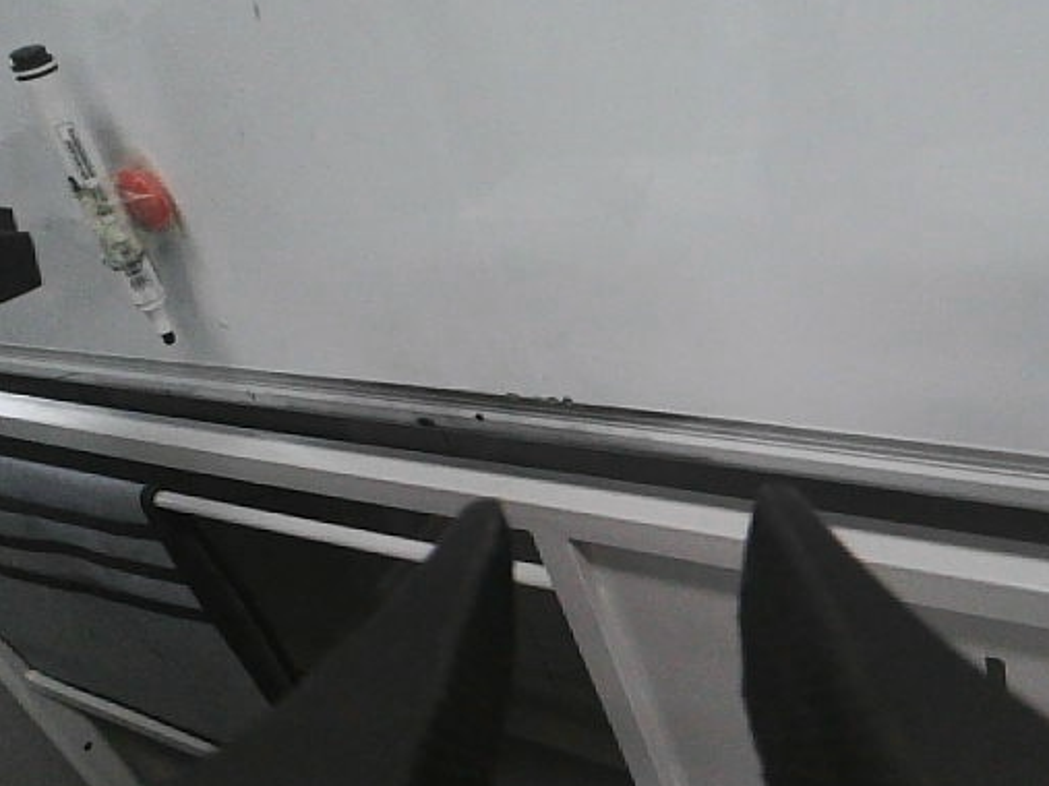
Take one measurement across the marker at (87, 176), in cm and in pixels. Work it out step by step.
Physical size ≈ 14.9 cm
Endpoints: (25, 48), (168, 344)
Apparent size = √((168 - 25)² + (344 - 48)²) = 329 px
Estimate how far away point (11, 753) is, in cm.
102.0
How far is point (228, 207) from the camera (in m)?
0.411
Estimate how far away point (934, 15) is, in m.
0.246
